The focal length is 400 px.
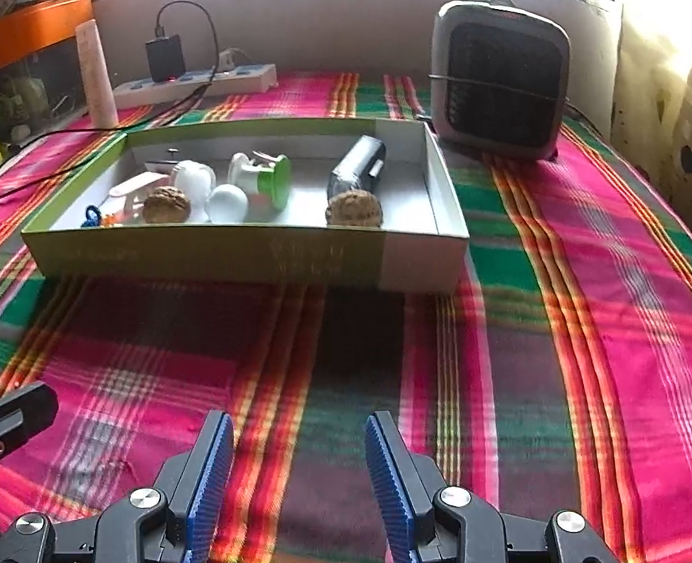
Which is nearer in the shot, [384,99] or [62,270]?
[62,270]

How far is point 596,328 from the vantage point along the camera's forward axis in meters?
0.179

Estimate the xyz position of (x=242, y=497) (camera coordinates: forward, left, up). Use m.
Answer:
(0.116, 0.033, -0.072)

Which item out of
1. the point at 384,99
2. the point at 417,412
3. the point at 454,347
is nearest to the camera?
the point at 417,412

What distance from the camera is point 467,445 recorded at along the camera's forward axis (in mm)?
134

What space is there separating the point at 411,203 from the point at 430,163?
4.5 centimetres

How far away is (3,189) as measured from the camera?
30.3 cm

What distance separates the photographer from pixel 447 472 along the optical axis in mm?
126

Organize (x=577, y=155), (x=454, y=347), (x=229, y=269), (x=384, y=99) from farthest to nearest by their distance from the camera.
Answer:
(x=384, y=99) → (x=577, y=155) → (x=229, y=269) → (x=454, y=347)

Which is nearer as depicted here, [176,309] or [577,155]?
[176,309]

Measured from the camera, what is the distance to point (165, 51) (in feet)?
1.455

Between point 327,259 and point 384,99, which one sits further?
point 384,99

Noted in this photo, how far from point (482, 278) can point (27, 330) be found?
249 mm

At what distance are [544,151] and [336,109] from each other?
0.218 meters

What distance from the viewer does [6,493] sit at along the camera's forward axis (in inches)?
3.91

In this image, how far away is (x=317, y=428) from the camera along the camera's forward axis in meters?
0.138

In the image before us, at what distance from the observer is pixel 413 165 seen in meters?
0.289

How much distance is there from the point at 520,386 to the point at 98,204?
290 millimetres

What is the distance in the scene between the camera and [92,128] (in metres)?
0.397

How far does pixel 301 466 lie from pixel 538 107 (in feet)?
1.024

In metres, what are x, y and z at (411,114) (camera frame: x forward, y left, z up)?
(0.399, -0.074, 0.180)

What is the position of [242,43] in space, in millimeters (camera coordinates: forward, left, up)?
(556, 154, 396)

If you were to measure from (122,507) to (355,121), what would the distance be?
276mm
